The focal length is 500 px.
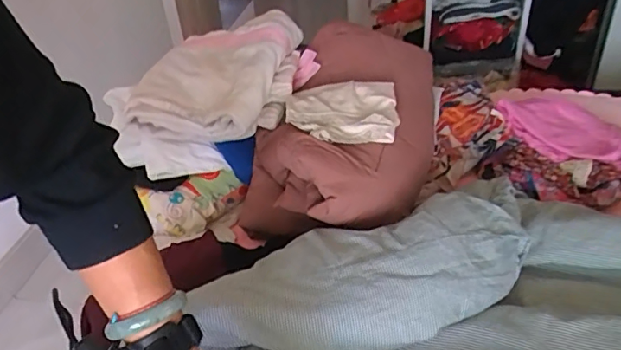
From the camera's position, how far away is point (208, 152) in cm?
85.6

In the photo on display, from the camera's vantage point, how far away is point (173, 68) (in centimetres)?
85.3

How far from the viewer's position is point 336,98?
2.575 feet

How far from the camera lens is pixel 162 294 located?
391 millimetres

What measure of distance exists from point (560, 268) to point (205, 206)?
545 millimetres

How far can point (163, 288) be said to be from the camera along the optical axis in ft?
1.293

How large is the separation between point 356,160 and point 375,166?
0.029m

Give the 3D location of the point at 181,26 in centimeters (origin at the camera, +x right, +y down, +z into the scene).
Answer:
(-46.8, -53.7, 181.6)

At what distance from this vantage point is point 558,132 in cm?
90.5

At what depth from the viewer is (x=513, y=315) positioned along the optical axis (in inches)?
23.76

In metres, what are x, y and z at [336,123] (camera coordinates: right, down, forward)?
(0.040, -0.078, 0.756)

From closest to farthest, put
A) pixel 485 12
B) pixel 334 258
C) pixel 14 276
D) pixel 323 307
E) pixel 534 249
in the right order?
pixel 323 307
pixel 334 258
pixel 534 249
pixel 14 276
pixel 485 12

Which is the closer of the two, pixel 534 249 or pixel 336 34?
pixel 534 249

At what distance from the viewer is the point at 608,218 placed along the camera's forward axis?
0.691m

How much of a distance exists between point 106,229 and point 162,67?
53.8 cm

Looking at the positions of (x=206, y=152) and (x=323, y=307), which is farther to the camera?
(x=206, y=152)

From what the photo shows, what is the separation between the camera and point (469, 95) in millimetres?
1010

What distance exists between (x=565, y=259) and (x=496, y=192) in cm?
12.9

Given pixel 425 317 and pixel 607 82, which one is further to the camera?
pixel 607 82

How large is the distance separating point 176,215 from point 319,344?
369 millimetres

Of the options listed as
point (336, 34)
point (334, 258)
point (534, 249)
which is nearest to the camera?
point (334, 258)

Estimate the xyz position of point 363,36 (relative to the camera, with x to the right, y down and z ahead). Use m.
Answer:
(0.098, -0.254, 0.922)

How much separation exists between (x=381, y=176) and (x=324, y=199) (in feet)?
0.311
